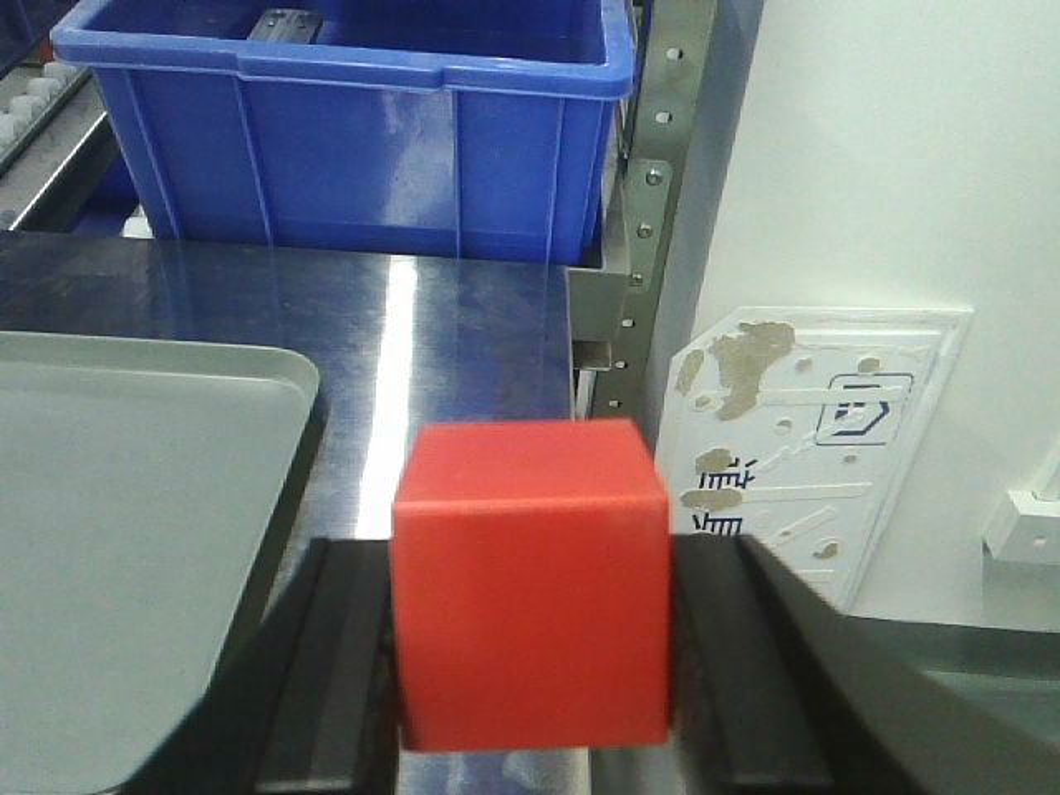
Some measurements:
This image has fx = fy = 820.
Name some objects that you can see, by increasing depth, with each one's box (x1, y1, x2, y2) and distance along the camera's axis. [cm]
1. gray tray: [0, 333, 318, 793]; 37.9 cm
2. blue plastic bin: [53, 0, 633, 263]; 52.6 cm

